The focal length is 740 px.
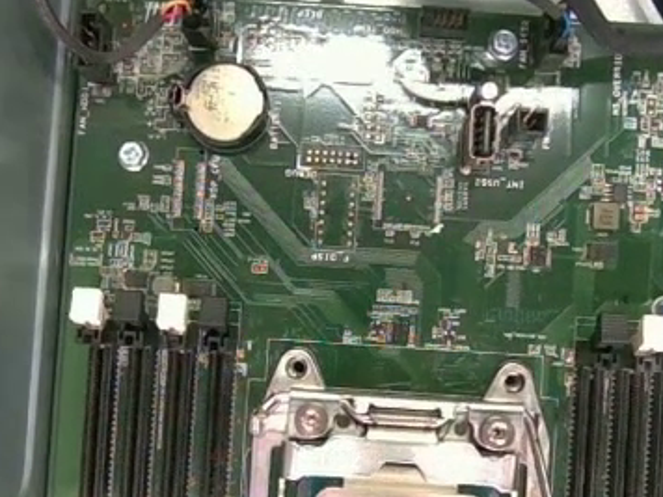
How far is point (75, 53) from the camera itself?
17.8 cm

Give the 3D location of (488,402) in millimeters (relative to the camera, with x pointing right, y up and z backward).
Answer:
(39, -39, -182)

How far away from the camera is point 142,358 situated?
0.186m

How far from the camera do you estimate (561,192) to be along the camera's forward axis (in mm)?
192

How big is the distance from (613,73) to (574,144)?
0.071 ft

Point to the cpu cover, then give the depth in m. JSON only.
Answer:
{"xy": [390, 425], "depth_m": 0.181}

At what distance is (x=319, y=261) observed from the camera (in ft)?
0.630

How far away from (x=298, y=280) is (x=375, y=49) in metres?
0.064

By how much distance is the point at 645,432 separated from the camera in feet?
0.598

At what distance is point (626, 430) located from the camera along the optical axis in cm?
18.3

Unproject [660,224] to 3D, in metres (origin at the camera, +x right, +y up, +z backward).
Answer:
(0.086, 0.006, -0.191)

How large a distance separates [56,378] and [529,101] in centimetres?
14.2

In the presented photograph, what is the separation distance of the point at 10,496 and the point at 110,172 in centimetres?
8.4

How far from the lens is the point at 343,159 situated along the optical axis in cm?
19.5

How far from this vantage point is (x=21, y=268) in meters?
0.177
